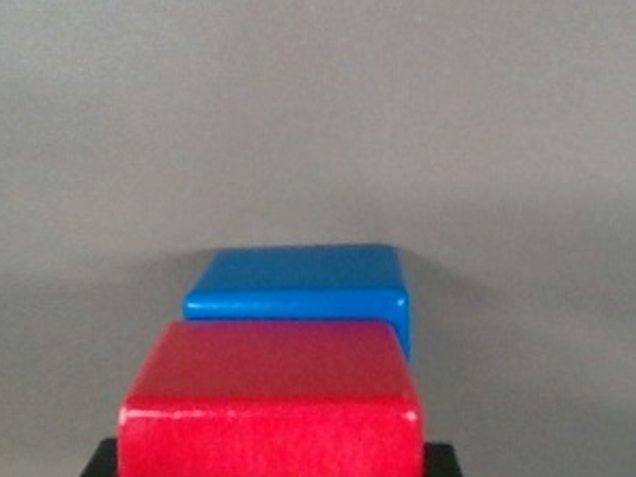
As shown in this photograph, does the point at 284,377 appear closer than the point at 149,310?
Yes

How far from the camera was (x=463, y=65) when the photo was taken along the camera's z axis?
0.217 meters

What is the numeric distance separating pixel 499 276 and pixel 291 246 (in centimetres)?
5.8

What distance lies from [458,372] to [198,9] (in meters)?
0.122

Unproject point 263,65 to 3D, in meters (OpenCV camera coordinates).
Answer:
(-0.015, -0.046, 0.219)

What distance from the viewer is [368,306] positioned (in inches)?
7.30

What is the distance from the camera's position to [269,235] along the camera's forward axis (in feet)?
0.750

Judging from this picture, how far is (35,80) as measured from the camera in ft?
0.729

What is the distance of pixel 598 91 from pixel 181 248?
120 mm

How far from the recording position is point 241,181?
22.6cm

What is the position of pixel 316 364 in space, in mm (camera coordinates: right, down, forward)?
(0, 23, 156)

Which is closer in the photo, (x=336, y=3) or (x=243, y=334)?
(x=243, y=334)

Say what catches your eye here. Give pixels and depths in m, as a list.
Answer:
- blue cube [295, 286]: 0.189 m

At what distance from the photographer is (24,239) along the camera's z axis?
0.231 m

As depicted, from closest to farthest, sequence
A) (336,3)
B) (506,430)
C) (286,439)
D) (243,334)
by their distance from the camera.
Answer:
(286,439) → (243,334) → (336,3) → (506,430)

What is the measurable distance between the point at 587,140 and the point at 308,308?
3.64 inches

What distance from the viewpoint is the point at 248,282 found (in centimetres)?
19.5

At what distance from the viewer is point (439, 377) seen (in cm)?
23.5
